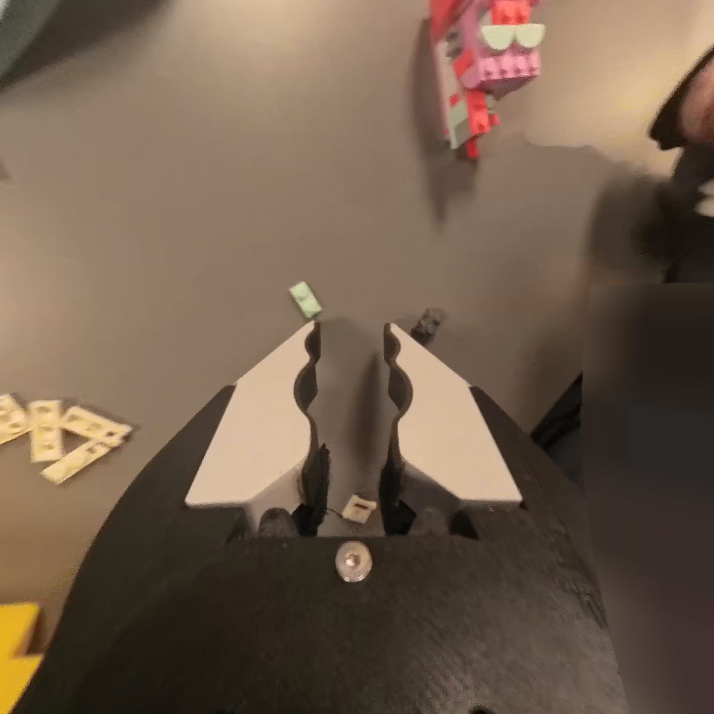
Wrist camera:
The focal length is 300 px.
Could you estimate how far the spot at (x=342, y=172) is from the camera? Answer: 14.4 cm
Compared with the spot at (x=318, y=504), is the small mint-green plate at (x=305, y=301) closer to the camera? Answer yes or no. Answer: yes
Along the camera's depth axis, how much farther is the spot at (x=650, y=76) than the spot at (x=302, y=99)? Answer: 6.8 cm
